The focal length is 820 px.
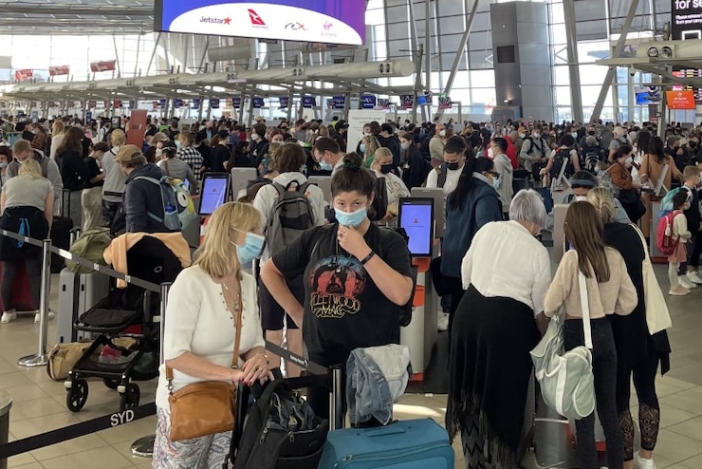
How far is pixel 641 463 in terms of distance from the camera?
182 inches

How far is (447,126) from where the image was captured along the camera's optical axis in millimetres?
18340

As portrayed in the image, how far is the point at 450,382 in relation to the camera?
4.30 m

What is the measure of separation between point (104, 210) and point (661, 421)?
7012 millimetres

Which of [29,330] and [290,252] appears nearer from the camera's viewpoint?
[290,252]

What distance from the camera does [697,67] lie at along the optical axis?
11.8m

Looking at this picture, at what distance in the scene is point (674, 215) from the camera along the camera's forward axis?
360 inches

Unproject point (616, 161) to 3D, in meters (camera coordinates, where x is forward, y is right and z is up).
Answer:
(9.99, 3.21, 0.88)

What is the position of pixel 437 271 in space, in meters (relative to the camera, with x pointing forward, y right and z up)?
(6.44, 0.68, -0.29)

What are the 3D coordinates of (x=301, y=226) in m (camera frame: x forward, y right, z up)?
(5.38, -0.33, 0.05)

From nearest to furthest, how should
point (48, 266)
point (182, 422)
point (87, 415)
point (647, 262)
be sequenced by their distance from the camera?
point (182, 422)
point (647, 262)
point (87, 415)
point (48, 266)

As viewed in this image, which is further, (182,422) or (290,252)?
(290,252)

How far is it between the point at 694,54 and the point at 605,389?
802cm

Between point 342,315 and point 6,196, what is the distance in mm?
5497

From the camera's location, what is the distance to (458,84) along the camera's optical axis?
33.2 meters

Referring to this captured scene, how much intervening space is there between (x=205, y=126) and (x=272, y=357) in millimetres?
17220

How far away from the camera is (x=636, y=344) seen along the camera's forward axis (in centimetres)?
430

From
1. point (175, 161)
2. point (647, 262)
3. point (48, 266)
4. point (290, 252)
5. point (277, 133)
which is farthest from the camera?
point (277, 133)

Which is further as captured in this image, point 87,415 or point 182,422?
point 87,415

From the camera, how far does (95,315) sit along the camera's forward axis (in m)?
5.63

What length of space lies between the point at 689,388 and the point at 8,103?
193ft

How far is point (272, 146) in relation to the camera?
9407 millimetres

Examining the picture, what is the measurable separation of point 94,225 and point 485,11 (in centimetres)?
2427
